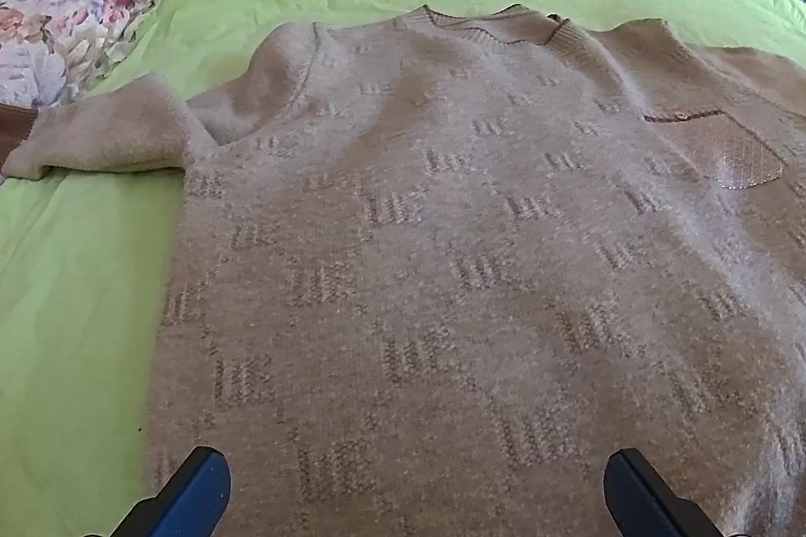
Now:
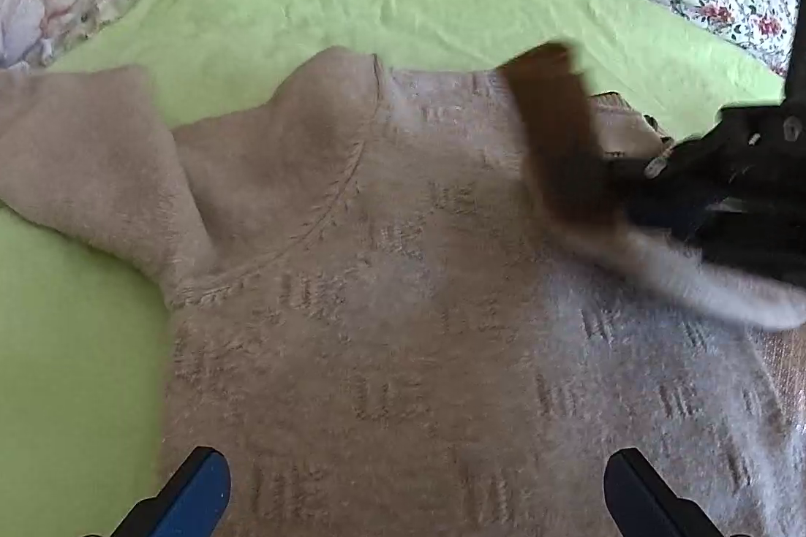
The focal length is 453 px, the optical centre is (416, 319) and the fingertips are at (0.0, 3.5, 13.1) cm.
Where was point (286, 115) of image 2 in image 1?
[256, 70]
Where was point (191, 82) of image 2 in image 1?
[192, 74]
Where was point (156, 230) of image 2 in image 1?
[176, 135]
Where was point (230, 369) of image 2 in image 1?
[223, 182]
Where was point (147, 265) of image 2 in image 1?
[172, 155]
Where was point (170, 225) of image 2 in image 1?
[185, 130]
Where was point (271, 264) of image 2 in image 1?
[250, 137]
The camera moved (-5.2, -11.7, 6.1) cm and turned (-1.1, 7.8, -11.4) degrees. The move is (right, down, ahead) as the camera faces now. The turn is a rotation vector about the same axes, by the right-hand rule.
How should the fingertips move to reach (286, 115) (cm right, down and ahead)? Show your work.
Same point in image 1: (256, 70)
Lens distortion: too large to triangulate
Estimated depth ≈ 21.9 cm
Right of the camera ≈ -7.0 cm
Down from the camera ≈ -11.0 cm
From the fingertips = (right, down, depth) - fingertips = (-7.0, -11.0, 21.9) - (0.0, 3.5, 13.1) = (-7.0, -14.5, 8.8) cm
If I closed now, would that point be between the fingertips? no
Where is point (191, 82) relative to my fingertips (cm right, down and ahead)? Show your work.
Same point in image 1: (192, 74)
Lens distortion: too large to triangulate
Estimated depth ≈ 24.0 cm
Right of the camera ≈ -14.8 cm
Down from the camera ≈ -15.6 cm
From the fingertips = (right, down, depth) - fingertips = (-14.8, -15.6, 24.0) - (0.0, 3.5, 13.1) = (-14.8, -19.1, 10.9) cm
If I closed now, would that point be between the fingertips? no
